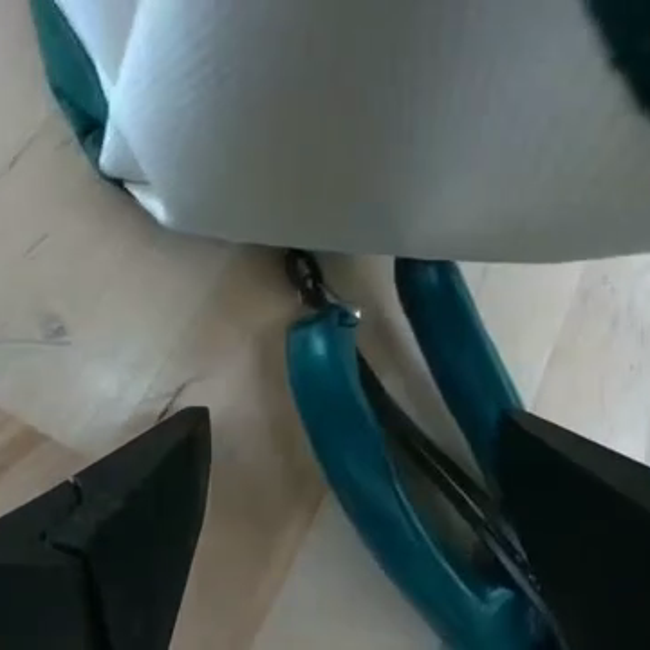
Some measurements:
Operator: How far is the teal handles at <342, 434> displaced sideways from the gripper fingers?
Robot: 0.003m to the left.
